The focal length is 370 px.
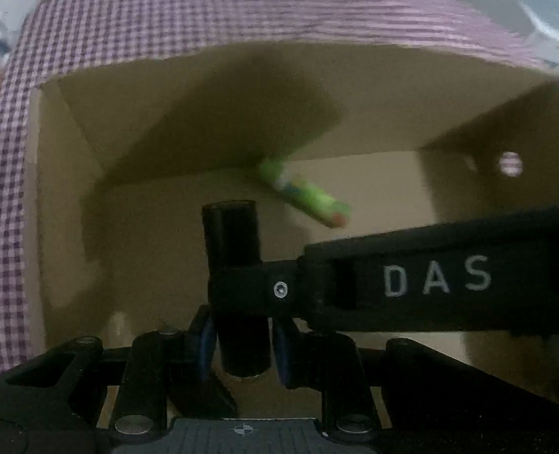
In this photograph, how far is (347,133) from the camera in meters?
0.230

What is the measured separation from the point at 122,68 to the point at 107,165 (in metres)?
0.078

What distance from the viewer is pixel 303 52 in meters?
0.153

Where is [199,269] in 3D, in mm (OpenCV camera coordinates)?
(-47, 25, 215)

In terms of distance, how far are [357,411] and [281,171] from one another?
0.575 feet

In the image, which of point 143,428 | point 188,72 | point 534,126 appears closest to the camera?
point 143,428

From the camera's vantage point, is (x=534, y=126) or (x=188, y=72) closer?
(x=188, y=72)

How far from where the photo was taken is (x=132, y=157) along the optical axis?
19.9cm

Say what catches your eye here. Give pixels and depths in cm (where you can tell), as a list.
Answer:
- cardboard box [164, 133]: 18.8 cm
- black cylinder [237, 249]
- green tube [304, 194]: 22.5 cm

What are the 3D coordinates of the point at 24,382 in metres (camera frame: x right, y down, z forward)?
(-0.059, 0.037, 0.066)

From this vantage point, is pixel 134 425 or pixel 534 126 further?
pixel 534 126

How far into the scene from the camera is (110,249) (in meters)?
0.205

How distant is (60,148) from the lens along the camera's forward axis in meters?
0.139

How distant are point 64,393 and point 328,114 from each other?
0.190m

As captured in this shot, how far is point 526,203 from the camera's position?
0.738ft

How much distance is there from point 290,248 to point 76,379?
169 mm

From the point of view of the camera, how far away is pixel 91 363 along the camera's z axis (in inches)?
3.19

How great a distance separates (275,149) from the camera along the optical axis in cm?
23.0
